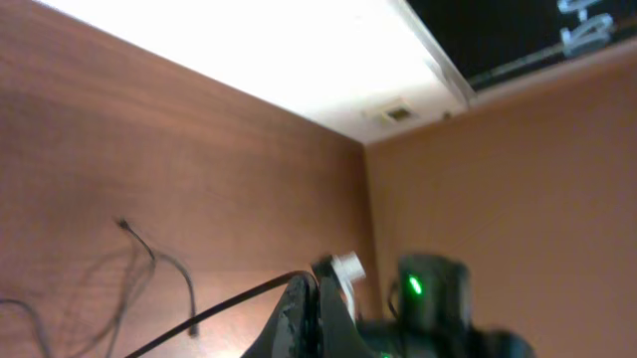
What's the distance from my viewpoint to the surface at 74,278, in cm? The camera is 44.0 centimetres from the surface at 74,278.
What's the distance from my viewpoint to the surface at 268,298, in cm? The camera is 69.6 centimetres from the surface at 268,298.
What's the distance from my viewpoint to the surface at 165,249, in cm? The camera is 54.8 centimetres from the surface at 165,249.
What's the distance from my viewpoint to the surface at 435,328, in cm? The camera is 32.0 centimetres from the surface at 435,328.
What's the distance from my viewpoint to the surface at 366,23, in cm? The camera is 57.8 centimetres from the surface at 366,23.
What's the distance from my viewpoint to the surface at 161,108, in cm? The camera is 59.7 centimetres from the surface at 161,108.
